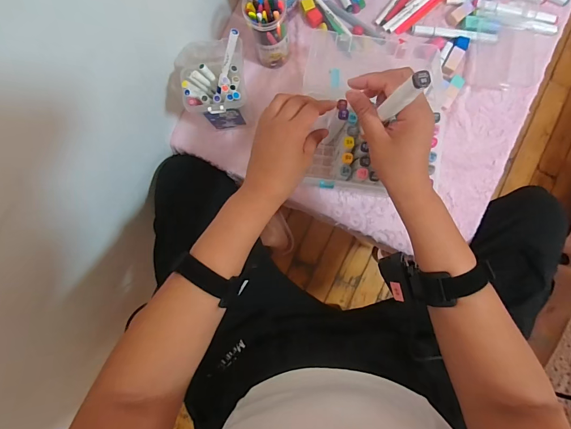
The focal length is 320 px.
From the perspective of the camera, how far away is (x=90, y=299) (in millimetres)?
566

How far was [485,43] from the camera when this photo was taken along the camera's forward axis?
1.758 feet

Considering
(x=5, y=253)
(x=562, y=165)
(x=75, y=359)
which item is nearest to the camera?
(x=5, y=253)

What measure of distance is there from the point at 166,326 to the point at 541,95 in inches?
51.66

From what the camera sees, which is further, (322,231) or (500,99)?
(322,231)

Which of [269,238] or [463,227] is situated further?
[269,238]

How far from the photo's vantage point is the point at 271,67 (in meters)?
0.556

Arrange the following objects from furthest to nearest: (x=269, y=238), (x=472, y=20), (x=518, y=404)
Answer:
(x=269, y=238) > (x=472, y=20) > (x=518, y=404)

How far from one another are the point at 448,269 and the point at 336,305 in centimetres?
75.5

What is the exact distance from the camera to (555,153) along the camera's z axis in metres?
1.003

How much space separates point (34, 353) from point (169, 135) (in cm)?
37.8

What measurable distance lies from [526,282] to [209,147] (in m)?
0.546

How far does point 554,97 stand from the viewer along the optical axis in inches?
39.73

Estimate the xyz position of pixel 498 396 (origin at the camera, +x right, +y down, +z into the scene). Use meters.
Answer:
(0.198, 0.168, 0.298)

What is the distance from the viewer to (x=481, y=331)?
0.303 meters

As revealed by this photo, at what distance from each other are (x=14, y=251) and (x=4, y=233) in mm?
33

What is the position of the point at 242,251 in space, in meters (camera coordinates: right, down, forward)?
(-0.047, 0.040, 0.365)

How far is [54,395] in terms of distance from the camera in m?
0.560

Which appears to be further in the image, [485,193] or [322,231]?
[322,231]

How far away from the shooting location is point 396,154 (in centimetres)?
30.5

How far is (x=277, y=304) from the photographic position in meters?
0.489

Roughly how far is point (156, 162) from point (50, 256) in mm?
204

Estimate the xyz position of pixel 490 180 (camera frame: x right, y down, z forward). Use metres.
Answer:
(0.352, -0.059, 0.533)
